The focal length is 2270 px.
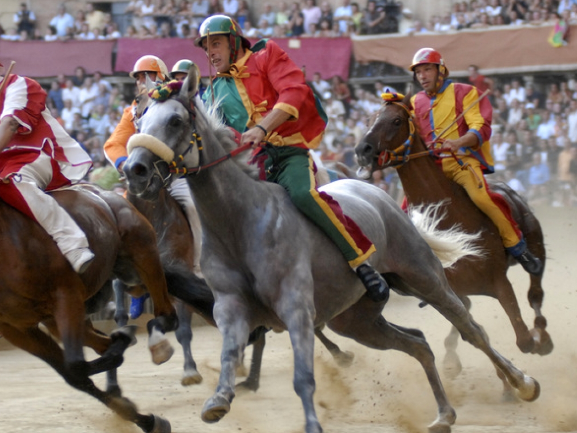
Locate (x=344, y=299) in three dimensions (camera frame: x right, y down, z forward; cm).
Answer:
(32, 47, 1284)

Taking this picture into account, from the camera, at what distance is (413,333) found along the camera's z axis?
14.4 m

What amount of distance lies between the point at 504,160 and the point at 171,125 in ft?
89.4

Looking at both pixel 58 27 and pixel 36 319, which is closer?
pixel 36 319

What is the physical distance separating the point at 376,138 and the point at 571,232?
65.3 feet

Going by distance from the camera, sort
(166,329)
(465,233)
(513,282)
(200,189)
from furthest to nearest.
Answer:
1. (513,282)
2. (465,233)
3. (166,329)
4. (200,189)

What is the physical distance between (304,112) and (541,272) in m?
6.28

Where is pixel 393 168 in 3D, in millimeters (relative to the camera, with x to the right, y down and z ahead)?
(821, -379, 17790)

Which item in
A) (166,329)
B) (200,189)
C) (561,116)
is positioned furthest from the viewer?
(561,116)

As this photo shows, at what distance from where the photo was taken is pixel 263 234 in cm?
1199

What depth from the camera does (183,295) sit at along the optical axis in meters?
15.3

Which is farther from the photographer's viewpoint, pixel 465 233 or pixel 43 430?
pixel 465 233

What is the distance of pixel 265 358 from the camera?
23048 mm

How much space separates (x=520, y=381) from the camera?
14.2 m

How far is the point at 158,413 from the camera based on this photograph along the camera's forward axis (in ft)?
52.2

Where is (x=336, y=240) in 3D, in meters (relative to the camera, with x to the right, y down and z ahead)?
(0.26, 0.13, 12.60)

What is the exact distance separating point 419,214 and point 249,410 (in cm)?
184

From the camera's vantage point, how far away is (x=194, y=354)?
23234mm

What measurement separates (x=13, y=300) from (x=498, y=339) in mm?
11217

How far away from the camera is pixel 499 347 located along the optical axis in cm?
2296

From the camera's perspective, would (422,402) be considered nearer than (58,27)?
Yes

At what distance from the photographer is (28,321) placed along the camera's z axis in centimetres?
1366

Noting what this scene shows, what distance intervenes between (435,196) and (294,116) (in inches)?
205
